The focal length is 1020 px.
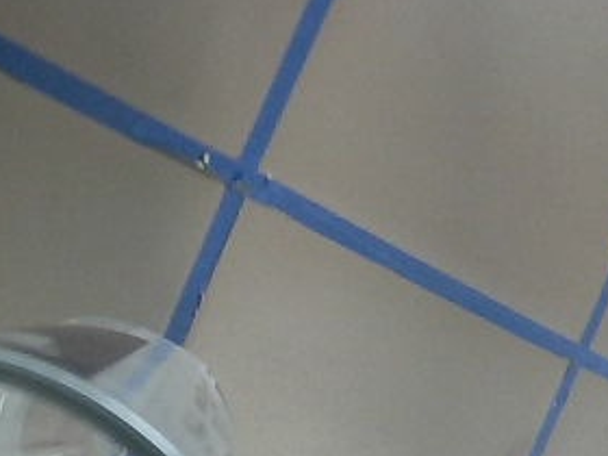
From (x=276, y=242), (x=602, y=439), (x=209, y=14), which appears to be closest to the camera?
(x=209, y=14)

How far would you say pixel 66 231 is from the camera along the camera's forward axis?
1.003ft

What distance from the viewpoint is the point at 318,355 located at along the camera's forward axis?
1.324 ft

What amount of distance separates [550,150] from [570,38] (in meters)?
0.049

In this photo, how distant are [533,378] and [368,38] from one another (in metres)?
0.226

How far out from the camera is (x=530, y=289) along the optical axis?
19.49 inches

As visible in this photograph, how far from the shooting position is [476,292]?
1.523 feet

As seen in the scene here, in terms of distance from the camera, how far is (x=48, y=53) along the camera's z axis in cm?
28.5

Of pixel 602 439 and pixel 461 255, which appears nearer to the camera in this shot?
pixel 461 255

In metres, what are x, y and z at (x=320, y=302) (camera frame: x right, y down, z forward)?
(0.006, 0.029, 0.395)

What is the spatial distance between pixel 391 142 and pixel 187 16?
11.1 centimetres

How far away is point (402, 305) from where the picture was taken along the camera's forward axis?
1.417 ft

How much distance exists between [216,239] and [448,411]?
0.592ft

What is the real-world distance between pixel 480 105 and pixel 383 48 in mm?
66

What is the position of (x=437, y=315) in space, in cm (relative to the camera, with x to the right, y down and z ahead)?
(5.7, 3.8, 45.0)

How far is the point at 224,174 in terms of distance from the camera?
0.344 m

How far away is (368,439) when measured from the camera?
44.3cm

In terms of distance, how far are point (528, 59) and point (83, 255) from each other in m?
0.219

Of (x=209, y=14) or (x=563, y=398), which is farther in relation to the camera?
(x=563, y=398)

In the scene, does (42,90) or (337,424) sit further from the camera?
(337,424)

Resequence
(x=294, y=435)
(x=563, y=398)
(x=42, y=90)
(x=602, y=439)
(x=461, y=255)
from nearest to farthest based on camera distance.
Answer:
(x=42, y=90) → (x=294, y=435) → (x=461, y=255) → (x=563, y=398) → (x=602, y=439)

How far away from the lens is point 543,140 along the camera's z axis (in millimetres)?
465

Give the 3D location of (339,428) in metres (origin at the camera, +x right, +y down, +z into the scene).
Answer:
(0.015, 0.084, 0.427)
